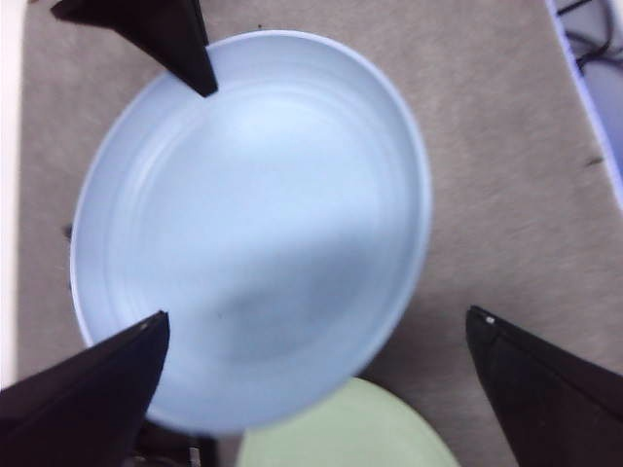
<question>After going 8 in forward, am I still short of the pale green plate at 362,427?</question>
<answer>No</answer>
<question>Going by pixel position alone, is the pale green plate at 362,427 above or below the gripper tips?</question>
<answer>Below</answer>
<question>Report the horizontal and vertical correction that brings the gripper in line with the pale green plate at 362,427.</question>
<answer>1.3 in to the right, then 7.2 in down</answer>
